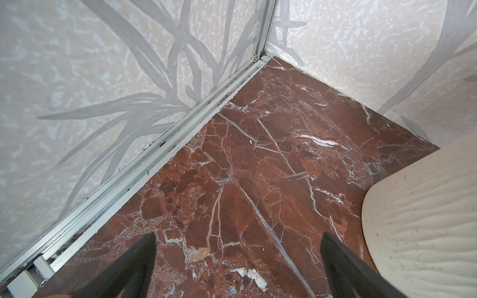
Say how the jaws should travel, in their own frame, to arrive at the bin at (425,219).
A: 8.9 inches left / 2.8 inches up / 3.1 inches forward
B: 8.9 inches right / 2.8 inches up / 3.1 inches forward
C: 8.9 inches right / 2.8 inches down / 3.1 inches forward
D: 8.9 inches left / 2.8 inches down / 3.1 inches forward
C
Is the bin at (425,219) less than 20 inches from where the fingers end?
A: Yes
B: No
A
